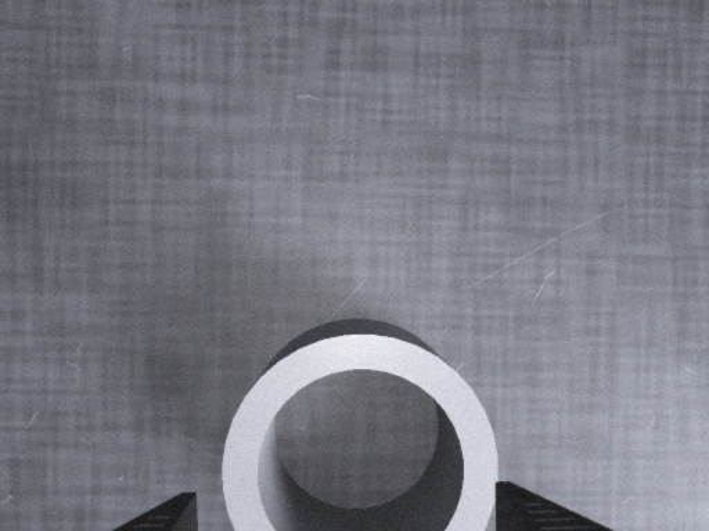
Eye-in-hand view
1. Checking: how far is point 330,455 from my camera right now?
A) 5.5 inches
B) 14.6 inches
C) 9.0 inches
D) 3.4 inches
C)
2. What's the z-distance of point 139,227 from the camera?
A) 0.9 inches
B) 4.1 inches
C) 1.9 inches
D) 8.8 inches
D)
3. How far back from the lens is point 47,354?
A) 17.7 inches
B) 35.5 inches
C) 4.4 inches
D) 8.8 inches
D)
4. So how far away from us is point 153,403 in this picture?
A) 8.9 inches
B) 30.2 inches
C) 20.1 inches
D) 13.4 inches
A)
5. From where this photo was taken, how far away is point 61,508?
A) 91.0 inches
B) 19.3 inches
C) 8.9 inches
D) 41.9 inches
C)
